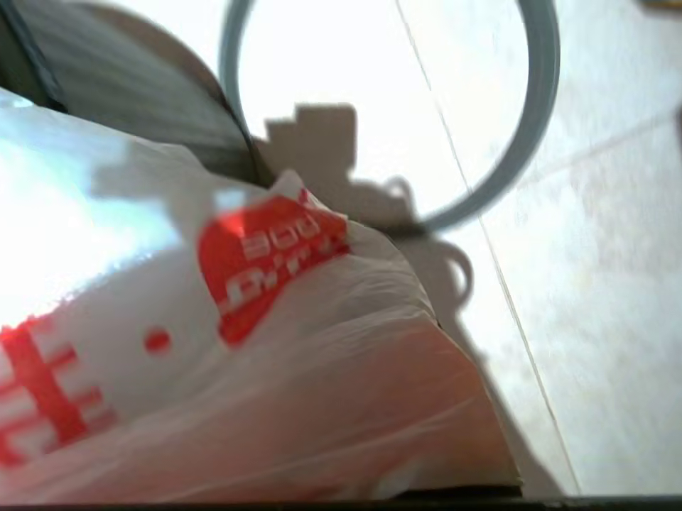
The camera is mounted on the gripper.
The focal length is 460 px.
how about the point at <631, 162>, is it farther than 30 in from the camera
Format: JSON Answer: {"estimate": false}
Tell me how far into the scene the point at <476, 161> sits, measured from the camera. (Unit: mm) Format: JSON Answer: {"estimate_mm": 378}
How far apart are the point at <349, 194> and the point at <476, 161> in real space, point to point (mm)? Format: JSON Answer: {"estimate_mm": 106}
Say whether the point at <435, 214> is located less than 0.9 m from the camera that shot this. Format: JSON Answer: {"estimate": true}
